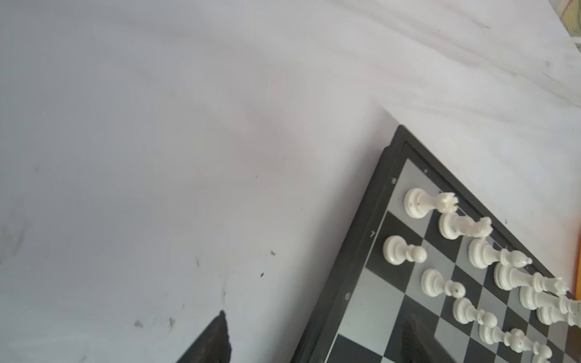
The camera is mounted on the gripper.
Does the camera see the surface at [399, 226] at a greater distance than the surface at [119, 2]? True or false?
True

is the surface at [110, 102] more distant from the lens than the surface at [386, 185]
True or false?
False

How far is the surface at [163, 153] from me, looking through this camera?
0.136 m from the camera.

